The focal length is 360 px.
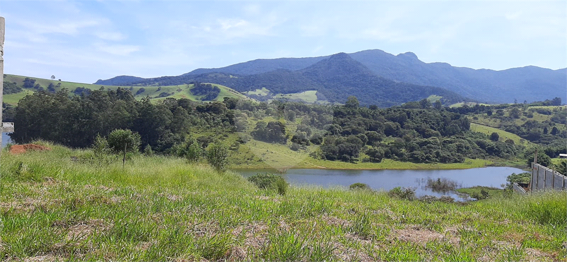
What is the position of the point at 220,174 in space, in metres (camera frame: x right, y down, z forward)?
(-2.02, 1.37, 11.37)

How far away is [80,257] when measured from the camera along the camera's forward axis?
2.51 m

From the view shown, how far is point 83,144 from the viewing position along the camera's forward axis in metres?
45.3

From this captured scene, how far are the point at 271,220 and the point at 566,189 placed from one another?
866 cm

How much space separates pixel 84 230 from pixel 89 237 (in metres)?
0.32

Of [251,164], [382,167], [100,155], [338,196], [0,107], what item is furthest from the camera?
[382,167]

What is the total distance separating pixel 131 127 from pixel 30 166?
4413 centimetres

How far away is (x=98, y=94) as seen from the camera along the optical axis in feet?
168

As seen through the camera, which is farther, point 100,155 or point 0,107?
point 100,155

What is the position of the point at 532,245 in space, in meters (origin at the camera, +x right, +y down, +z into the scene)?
(2.55, 1.17, 3.65)

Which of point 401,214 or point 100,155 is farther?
point 100,155

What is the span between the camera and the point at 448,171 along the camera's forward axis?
58.2 metres

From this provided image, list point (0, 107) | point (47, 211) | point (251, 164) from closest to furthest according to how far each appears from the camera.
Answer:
point (0, 107), point (47, 211), point (251, 164)

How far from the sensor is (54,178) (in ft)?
18.7

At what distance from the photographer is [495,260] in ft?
10.2

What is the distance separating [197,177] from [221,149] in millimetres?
12564

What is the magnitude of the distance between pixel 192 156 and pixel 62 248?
47.0 ft

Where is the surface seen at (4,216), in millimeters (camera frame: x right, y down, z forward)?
(-2521, 772, 3217)

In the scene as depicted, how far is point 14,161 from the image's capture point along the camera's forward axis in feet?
22.7

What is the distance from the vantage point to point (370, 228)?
12.3 ft

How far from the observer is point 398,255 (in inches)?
118

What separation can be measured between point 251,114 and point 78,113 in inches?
994
